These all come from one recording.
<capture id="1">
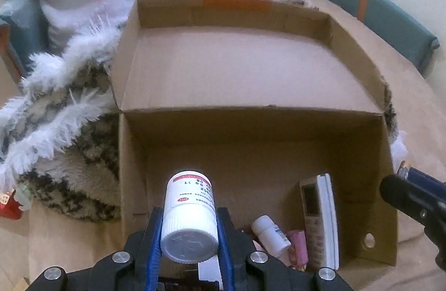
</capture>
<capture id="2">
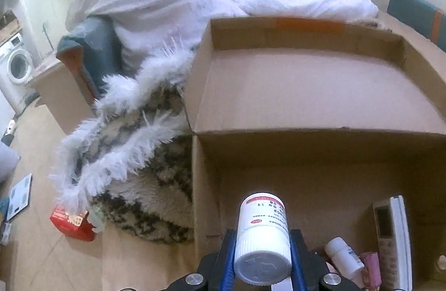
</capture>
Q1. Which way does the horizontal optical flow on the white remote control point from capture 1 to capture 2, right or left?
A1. right

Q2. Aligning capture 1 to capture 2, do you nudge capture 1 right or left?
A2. right

